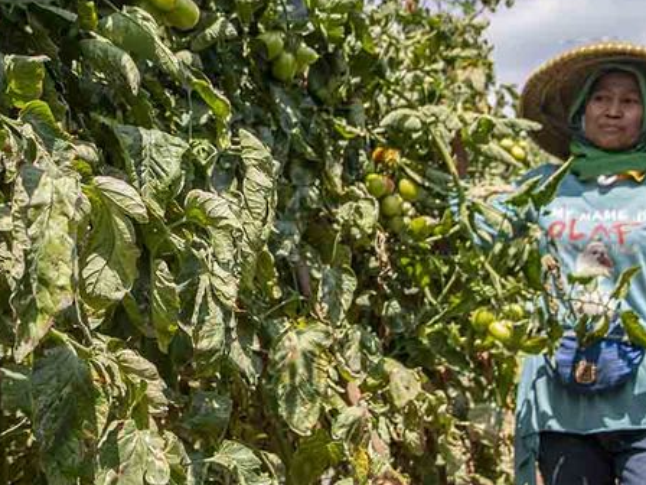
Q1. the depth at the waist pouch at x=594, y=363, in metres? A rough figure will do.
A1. It's about 3.67 m away.

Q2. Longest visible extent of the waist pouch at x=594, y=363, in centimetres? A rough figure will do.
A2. That's around 21 cm.

